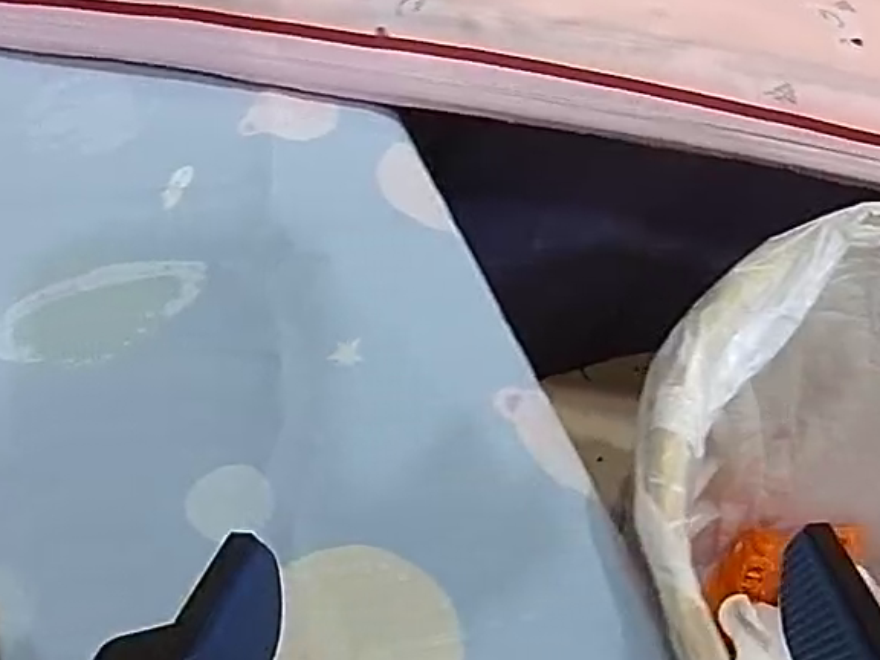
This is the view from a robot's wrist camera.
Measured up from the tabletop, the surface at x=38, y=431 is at 0mm.
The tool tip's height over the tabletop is 113mm.
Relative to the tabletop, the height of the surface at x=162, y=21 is 24mm.
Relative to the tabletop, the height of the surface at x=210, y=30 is 23mm.
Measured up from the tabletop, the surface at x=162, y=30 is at 21mm.
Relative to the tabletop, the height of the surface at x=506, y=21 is 35mm.
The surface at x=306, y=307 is 0mm above the tabletop.
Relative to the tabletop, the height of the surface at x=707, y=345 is 17mm.
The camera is 235mm above the tabletop.
